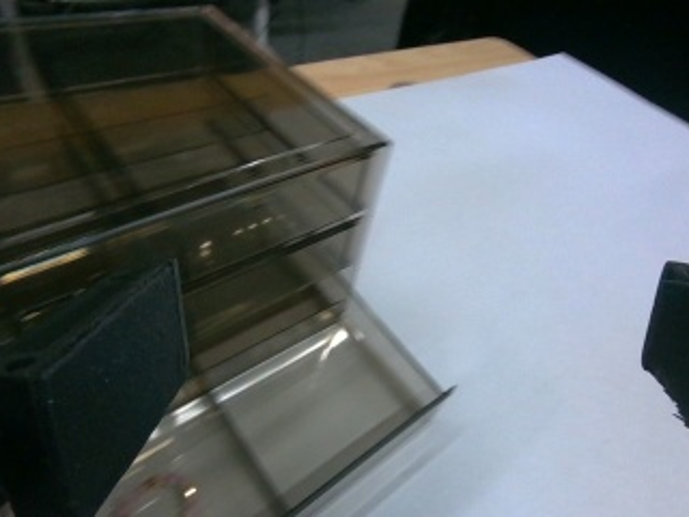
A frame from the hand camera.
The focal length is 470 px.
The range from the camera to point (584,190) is 0.37 m.
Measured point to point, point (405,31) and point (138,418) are 1.60 m apart.
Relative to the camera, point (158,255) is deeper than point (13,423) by 0.08 m.
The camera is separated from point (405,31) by 1.47 m.
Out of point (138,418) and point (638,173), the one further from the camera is point (638,173).
